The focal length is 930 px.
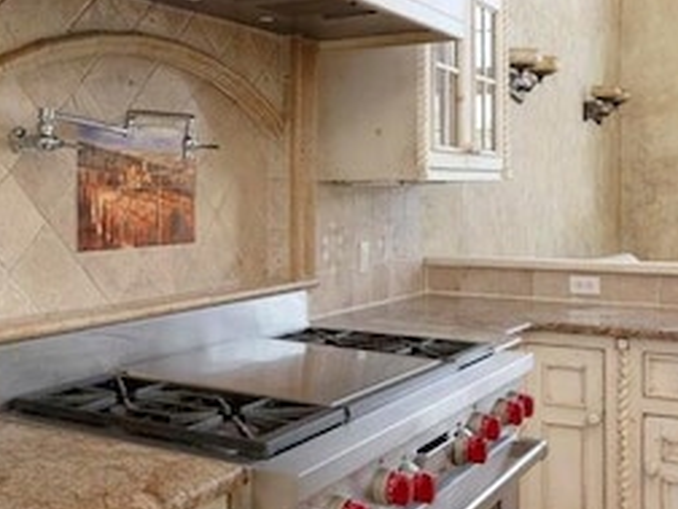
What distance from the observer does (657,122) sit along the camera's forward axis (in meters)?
6.34

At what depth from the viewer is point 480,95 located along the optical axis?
3261 millimetres

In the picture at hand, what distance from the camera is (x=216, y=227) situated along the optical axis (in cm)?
255

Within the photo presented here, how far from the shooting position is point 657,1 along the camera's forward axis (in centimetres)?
630

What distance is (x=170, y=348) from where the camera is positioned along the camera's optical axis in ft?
7.29

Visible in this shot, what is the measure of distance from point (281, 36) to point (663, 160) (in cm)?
433

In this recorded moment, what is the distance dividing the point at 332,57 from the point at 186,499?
186 cm

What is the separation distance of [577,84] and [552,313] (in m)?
2.58

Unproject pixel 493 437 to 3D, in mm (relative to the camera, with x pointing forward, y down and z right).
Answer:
(2294, 436, 367)

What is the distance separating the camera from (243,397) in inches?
73.0

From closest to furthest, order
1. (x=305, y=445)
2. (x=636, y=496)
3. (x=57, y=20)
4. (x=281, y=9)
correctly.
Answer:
(x=305, y=445) < (x=57, y=20) < (x=281, y=9) < (x=636, y=496)

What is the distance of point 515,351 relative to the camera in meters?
2.90

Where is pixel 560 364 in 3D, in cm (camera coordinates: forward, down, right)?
(318, 36, 73)

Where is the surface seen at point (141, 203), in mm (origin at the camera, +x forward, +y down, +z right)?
(2240, -127, -487)

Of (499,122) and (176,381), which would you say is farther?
(499,122)

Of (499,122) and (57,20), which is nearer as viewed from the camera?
(57,20)

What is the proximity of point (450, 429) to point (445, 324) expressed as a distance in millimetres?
902

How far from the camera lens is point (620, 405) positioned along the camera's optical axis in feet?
10.2

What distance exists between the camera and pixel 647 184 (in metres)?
6.41

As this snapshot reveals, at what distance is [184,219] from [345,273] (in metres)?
0.85

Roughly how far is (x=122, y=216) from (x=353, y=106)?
0.98 meters

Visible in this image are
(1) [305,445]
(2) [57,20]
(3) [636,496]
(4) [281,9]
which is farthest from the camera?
(3) [636,496]

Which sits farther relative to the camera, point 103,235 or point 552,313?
point 552,313
